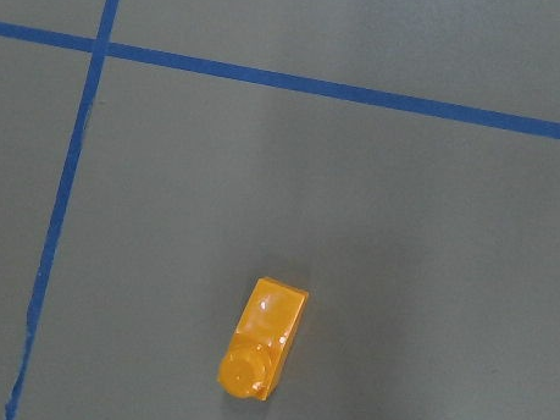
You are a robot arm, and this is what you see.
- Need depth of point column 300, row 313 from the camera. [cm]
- About 35.7 cm.
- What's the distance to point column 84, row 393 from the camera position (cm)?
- About 39.1 cm.
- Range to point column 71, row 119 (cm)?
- About 40.2 cm.
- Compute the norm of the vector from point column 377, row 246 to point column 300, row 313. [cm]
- About 6.4 cm.
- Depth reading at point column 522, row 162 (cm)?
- About 34.3 cm.
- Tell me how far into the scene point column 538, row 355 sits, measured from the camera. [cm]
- About 33.7 cm.
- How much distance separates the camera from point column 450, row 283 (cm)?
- About 34.9 cm.
